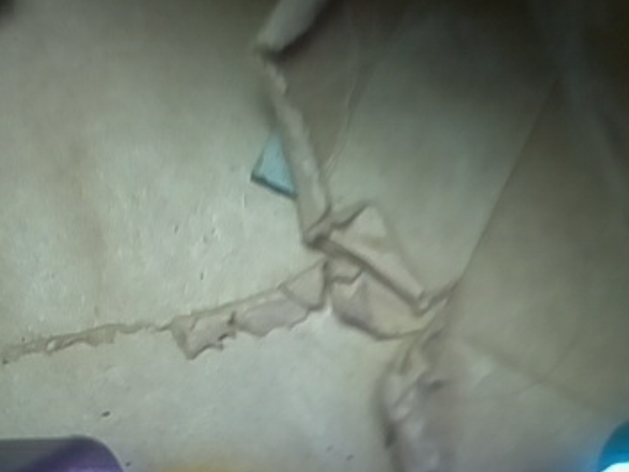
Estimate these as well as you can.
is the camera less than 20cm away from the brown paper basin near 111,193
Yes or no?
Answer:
Yes.
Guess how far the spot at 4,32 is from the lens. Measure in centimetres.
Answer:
9.9
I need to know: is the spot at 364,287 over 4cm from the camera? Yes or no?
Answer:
Yes.
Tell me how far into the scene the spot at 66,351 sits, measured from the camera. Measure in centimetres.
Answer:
8.6
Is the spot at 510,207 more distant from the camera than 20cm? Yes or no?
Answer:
No.
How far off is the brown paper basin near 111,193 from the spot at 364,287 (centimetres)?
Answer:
4.2
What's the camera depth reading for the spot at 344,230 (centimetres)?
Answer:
9.3
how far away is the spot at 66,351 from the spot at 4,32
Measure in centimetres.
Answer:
5.5
